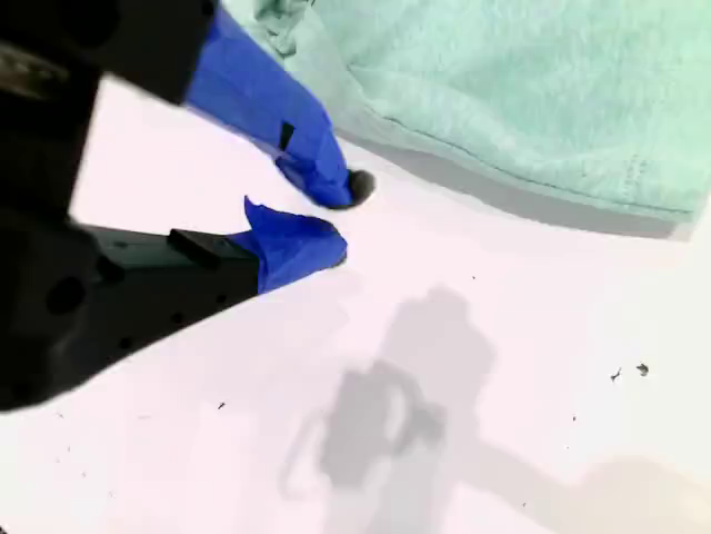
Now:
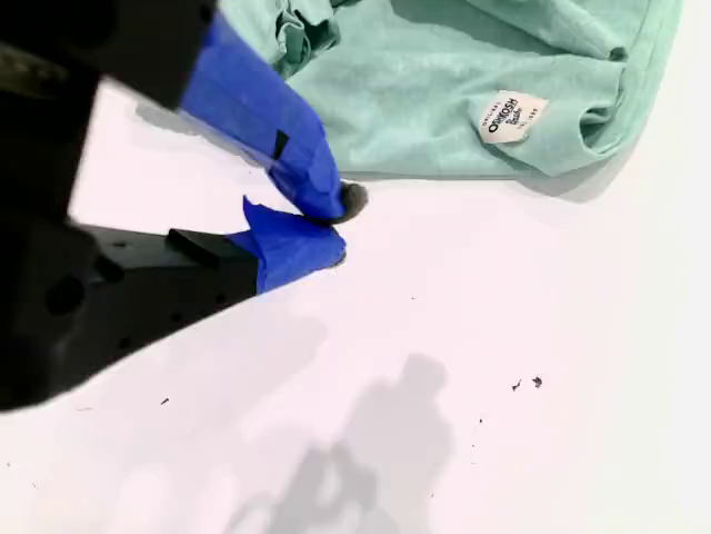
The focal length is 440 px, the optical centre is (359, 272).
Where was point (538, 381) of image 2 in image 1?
[643, 368]
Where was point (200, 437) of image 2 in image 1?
[258, 446]
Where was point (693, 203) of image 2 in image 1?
out of view
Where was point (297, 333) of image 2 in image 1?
[346, 328]
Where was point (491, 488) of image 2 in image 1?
[593, 495]
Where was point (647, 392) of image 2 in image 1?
out of view
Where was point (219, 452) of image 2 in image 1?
[280, 460]
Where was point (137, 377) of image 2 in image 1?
[185, 386]
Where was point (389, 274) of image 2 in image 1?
[444, 253]
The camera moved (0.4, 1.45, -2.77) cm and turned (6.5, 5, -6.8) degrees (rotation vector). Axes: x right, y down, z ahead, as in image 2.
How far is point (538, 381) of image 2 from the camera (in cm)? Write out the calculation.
In image 1: (643, 368)
Lens distortion: small
Corrected for the turn = (643, 368) rotated by (-6.5, -5, 6.8) degrees = (584, 446)
Disparity in y = 446 − 381 = 65 px
Pixels from centre = 446 − 272 = 174 px
Depth = (focal length × move down − pixels from centre × move ahead) / disparity = (440 × 1.45 − 174 × (-2.77)) / 65 = (638 − (-481.98)) / 65 = 1119.98 / 65 = 17.2 cm
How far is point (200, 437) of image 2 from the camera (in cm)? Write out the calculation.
In image 1: (258, 446)
Lens distortion: small
Corrected for the turn = (258, 446) rotated by (-6.5, -5, 6.8) degrees = (185, 495)
Disparity in y = 495 − 437 = 58 px
Pixels from centre = 495 − 272 = 223 px
Depth = (focal length × move down − pixels from centre × move ahead) / disparity = (440 × 1.45 − 223 × (-2.77)) / 58 = (638 − (-617.71)) / 58 = 1255.71 / 58 = 21.7 cm
